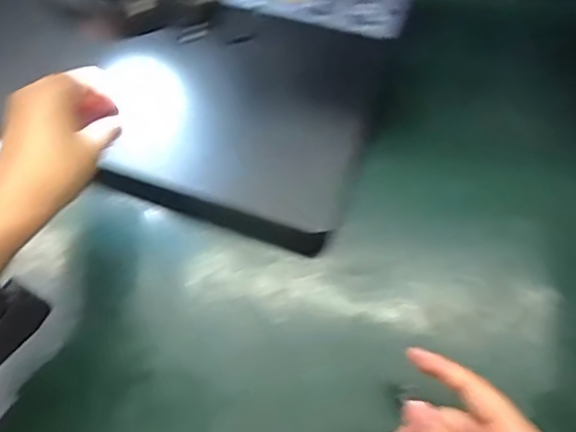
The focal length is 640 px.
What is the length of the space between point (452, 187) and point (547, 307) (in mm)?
108

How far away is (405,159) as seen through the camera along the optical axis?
1.710 ft

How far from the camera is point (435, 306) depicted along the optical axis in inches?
18.24

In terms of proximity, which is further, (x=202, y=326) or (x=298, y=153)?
(x=298, y=153)

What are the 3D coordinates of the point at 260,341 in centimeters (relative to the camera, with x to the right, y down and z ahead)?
(-2.1, 8.6, 44.1)

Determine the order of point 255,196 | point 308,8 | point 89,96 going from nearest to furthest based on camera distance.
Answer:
point 89,96, point 255,196, point 308,8

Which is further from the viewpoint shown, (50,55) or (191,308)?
(50,55)

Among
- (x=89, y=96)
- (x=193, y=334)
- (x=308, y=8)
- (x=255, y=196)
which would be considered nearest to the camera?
(x=89, y=96)

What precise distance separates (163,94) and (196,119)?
35 mm

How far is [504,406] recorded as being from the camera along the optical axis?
0.382 metres

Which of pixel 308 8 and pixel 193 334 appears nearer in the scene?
pixel 193 334

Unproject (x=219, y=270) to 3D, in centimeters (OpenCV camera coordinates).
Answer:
(-5.1, 3.9, 45.6)

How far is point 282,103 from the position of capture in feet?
1.750

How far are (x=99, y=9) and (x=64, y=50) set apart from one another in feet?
0.478

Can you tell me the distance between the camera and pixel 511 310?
0.468 meters

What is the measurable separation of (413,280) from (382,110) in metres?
0.138

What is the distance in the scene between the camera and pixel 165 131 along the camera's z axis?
1.680 feet

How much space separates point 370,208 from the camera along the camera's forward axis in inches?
19.76

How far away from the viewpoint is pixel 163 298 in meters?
0.443

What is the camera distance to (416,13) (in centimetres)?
56.0

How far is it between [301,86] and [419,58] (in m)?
0.095

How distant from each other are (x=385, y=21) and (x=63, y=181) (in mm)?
318

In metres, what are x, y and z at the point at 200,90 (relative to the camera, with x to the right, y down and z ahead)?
(-0.076, -0.105, 0.531)
